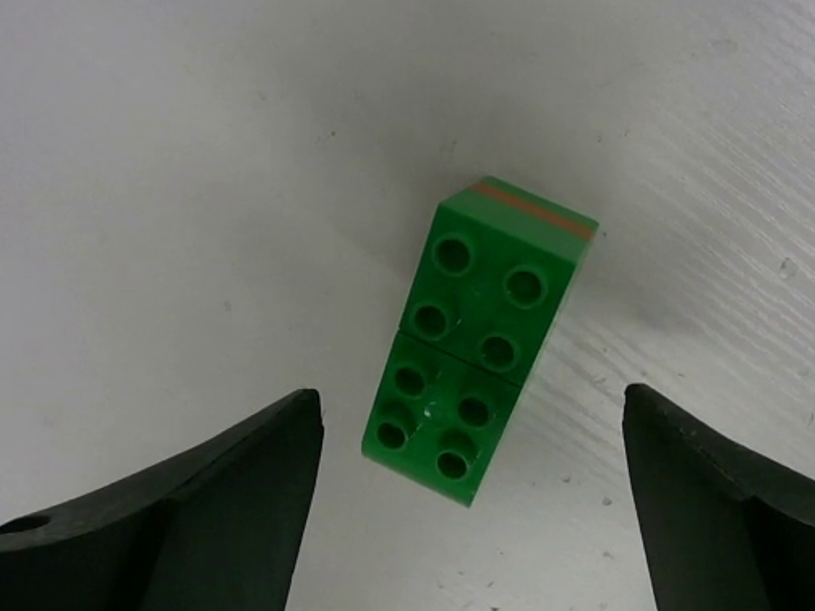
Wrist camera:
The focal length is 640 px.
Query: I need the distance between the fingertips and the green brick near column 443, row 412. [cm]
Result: 0.7 cm
